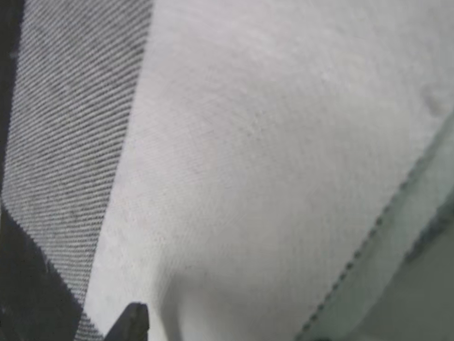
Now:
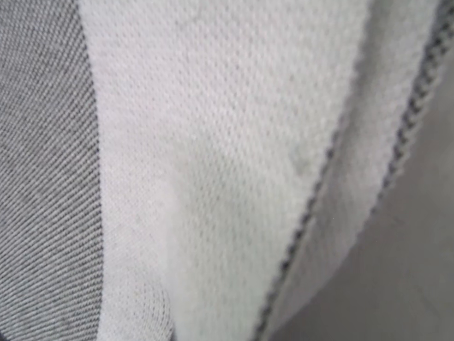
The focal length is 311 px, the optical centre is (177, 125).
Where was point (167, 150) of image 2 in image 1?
moved
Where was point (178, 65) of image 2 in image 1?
moved
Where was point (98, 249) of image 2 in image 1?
moved
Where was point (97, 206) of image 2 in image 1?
moved
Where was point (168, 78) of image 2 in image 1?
moved
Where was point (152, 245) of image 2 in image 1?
moved
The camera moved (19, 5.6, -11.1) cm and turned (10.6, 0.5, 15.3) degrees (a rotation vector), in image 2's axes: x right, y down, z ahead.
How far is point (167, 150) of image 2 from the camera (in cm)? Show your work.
Same point in image 1: it moved, so can't triangulate
Estimated depth ≈ 7.5 cm
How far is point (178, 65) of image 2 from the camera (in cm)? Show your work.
Same point in image 1: it moved, so can't triangulate
Estimated depth ≈ 6.7 cm
